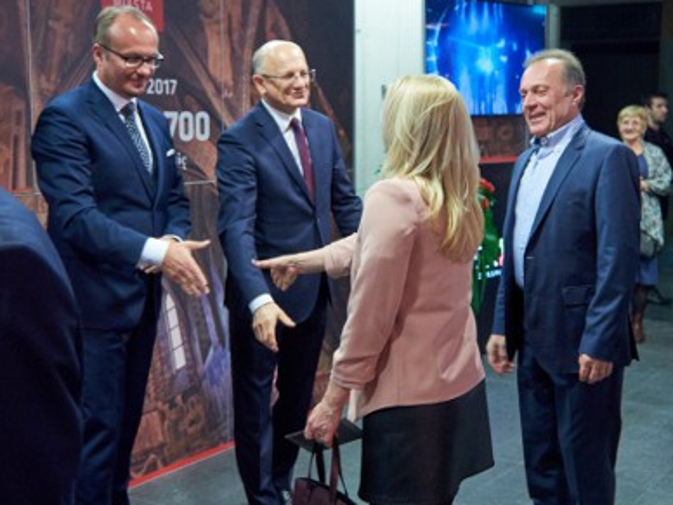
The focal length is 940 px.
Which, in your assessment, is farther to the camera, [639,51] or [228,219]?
[639,51]

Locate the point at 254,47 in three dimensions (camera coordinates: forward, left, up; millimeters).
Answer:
(4711, 401, 1019)

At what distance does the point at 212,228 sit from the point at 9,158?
1.08 meters

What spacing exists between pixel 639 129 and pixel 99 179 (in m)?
4.37

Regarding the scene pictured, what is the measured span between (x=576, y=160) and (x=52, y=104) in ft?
5.44

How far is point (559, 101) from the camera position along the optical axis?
2.86 meters

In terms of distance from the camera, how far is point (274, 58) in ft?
11.2

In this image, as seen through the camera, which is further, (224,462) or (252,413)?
(224,462)

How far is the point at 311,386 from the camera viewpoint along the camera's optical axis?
3.54 metres

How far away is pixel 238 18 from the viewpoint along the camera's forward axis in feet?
15.1

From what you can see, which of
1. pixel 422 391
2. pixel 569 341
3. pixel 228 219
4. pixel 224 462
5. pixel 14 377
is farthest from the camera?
pixel 224 462

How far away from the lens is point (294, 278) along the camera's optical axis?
3276mm

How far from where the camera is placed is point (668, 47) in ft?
36.9

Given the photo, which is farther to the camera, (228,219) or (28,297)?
(228,219)

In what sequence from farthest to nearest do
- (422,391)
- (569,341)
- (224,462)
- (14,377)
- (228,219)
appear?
1. (224,462)
2. (228,219)
3. (569,341)
4. (422,391)
5. (14,377)

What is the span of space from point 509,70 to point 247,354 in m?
3.97

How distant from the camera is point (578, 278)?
2.80m

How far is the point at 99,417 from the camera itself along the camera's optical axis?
3.11m

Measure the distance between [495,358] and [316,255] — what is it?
0.70 meters

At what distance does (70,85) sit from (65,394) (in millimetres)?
2950

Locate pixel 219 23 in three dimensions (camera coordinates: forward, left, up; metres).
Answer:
(4.51, 0.55, 1.09)

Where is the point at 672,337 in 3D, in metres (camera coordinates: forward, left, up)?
(6.67, -2.46, -0.62)

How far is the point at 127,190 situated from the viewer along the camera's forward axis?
10.3 feet
